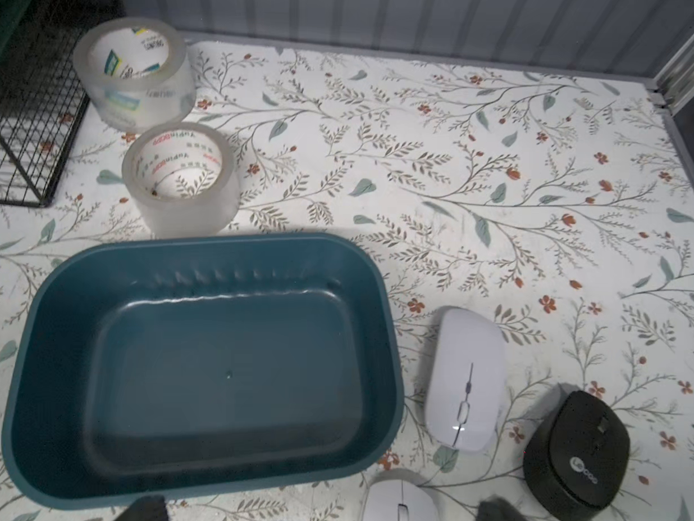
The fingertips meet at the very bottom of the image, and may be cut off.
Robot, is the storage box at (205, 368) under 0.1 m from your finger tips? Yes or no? no
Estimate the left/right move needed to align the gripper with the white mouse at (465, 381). 0.108 m right
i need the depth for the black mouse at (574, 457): roughly 0.280 m
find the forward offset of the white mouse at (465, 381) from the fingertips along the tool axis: roughly 0.182 m
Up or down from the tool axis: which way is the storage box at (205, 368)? down
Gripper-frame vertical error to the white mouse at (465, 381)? 0.099 m down
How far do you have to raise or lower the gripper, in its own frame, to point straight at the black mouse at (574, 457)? 0.133 m down
